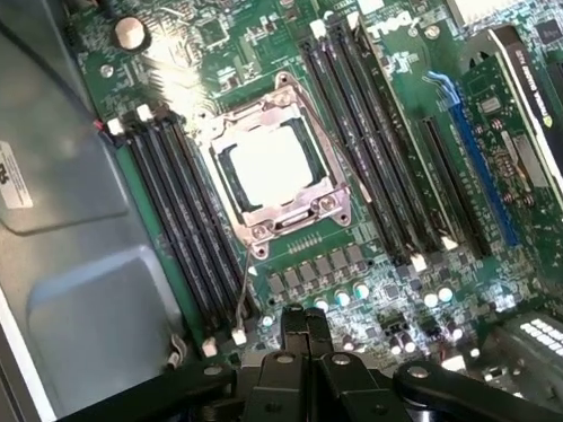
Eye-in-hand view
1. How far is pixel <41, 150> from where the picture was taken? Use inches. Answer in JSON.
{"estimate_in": 8.2}
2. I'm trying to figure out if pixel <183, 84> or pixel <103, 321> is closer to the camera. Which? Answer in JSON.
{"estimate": "pixel <103, 321>"}
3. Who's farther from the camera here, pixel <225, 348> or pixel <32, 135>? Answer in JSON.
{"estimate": "pixel <225, 348>"}
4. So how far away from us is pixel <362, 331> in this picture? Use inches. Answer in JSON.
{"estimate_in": 11.2}
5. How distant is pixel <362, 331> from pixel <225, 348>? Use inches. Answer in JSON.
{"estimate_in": 3.4}
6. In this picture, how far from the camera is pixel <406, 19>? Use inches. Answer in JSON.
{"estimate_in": 10.6}
